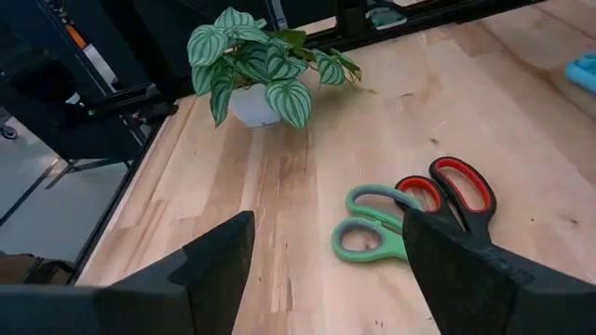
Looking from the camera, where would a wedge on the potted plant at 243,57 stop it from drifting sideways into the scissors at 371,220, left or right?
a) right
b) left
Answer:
a
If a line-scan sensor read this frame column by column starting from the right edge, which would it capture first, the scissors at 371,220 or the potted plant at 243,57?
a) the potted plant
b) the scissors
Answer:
b
